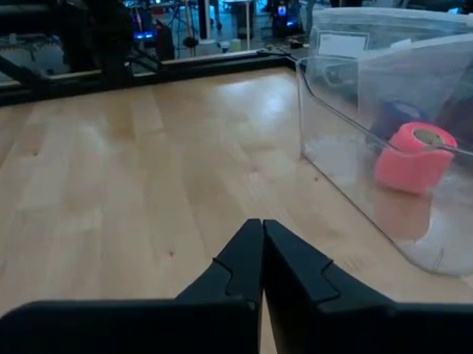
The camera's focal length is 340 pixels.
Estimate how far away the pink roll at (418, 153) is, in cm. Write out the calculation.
Real size ≈ 6.7 cm
Opposite edges: (400, 190), (432, 125)
Size in the image = √((432 - 400)² + (190 - 125)²) = 72 px
Depth = focal length · real size / size in the image = 340 · 6.7 / 72 = 31.6 cm
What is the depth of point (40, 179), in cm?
39.8
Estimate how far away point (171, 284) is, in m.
0.257
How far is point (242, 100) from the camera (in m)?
0.586
